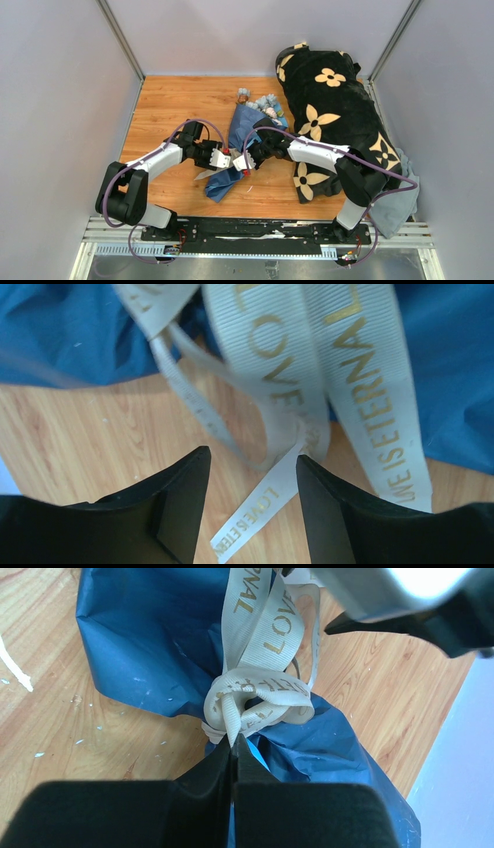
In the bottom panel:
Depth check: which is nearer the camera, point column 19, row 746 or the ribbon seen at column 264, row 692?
the ribbon seen at column 264, row 692
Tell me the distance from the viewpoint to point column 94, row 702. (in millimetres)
approximately 160 mm
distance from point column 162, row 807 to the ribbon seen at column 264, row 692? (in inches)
approximately 4 in
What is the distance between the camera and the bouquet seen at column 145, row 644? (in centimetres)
approximately 12 cm
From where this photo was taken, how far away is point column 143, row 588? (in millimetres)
approximately 119 mm
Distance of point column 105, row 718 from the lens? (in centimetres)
approximately 17 cm
